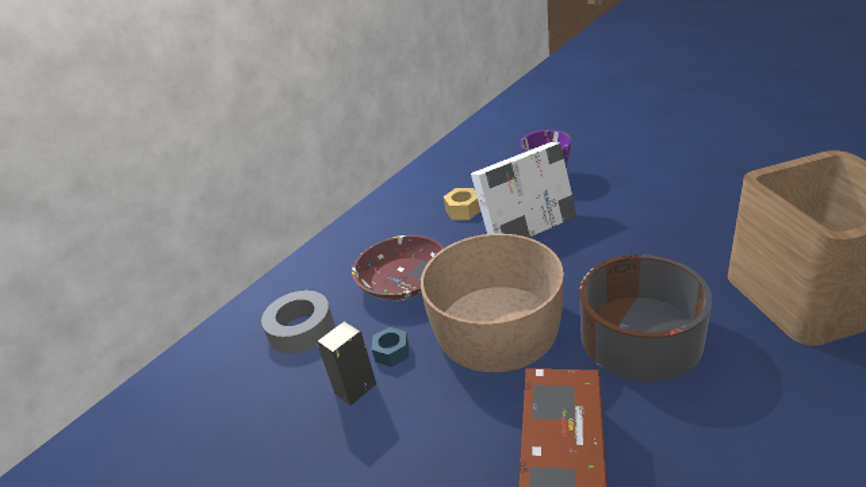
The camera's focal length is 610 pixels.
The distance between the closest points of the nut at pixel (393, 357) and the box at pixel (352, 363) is 1.4 cm.
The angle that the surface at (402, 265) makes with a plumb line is 89°.
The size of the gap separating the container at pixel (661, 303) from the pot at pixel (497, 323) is 1.1 cm.
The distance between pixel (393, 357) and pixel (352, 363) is 4.3 cm.
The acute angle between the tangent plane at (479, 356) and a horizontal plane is 82°.
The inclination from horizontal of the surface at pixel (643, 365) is 89°.
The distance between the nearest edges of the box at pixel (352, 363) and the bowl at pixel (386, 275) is 6.5 cm.
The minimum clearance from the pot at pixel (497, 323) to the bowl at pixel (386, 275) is 1.0 cm.
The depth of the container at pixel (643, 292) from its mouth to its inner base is 3.8 cm.
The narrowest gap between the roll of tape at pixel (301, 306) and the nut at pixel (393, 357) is 4.5 cm.
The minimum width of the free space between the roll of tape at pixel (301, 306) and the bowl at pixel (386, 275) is 2.8 cm.
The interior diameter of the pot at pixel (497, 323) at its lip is 9.9 cm.
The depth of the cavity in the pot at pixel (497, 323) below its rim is 5.0 cm.
